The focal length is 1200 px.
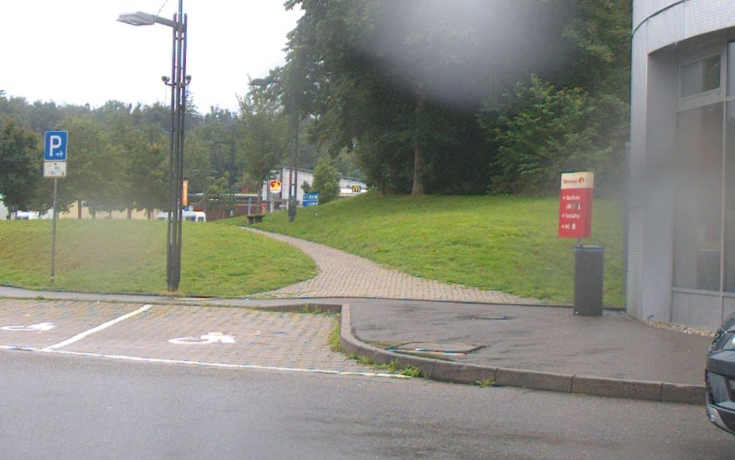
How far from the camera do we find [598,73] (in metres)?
43.2

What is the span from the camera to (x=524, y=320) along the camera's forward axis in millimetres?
16500

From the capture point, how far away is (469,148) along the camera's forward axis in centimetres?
4964

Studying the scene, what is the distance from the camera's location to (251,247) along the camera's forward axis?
27424 mm

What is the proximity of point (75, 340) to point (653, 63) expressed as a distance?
8.87 metres

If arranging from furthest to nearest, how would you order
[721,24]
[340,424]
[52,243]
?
1. [52,243]
2. [721,24]
3. [340,424]

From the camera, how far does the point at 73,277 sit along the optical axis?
25.7m

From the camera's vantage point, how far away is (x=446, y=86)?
166 ft

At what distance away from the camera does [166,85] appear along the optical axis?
2294 centimetres

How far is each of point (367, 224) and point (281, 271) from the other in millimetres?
13063

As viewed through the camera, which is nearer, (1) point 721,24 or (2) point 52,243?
(1) point 721,24

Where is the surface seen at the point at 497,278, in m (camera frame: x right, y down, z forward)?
(2.73, 0.99, 25.65)

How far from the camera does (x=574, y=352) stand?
1258cm

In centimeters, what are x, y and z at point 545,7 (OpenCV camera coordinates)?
(649, -772, 4408)

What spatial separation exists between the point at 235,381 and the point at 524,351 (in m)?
3.12

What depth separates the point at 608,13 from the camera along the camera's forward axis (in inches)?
1770

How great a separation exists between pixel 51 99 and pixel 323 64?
74.5 feet

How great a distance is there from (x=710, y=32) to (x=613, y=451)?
8.74 metres

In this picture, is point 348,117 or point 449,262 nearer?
point 449,262

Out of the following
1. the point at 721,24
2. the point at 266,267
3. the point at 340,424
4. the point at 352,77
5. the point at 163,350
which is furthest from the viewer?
the point at 352,77

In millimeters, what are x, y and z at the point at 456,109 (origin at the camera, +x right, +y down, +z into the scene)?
(3468, -4527, 47269)

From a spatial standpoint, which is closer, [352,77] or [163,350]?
[163,350]

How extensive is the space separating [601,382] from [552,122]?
100ft
